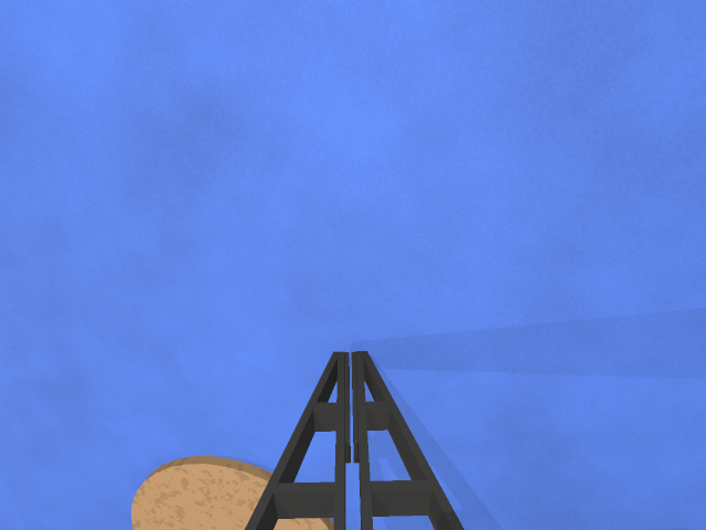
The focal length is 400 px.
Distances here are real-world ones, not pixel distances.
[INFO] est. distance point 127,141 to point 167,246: 3.4 cm
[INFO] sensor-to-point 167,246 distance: 13.3 cm
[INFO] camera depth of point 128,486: 18.3 cm
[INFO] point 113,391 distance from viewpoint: 16.3 cm
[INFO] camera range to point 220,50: 10.8 cm
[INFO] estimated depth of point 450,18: 9.5 cm
